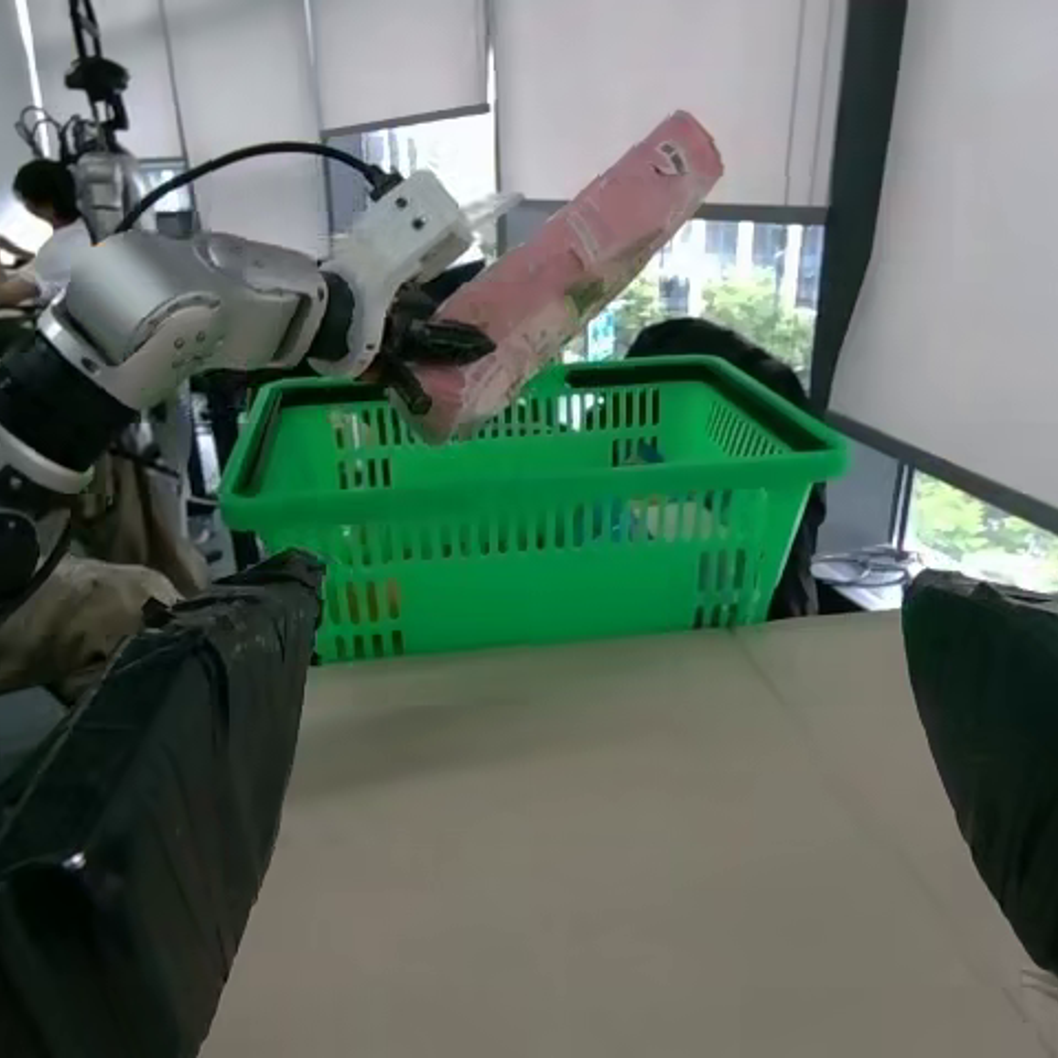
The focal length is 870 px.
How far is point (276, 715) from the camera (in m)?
0.084
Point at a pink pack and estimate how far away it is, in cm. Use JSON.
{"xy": [563, 263], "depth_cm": 54.9}
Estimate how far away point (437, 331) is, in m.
0.493
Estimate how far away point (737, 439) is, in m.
0.661
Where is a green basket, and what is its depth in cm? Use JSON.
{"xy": [552, 532], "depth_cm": 53.6}
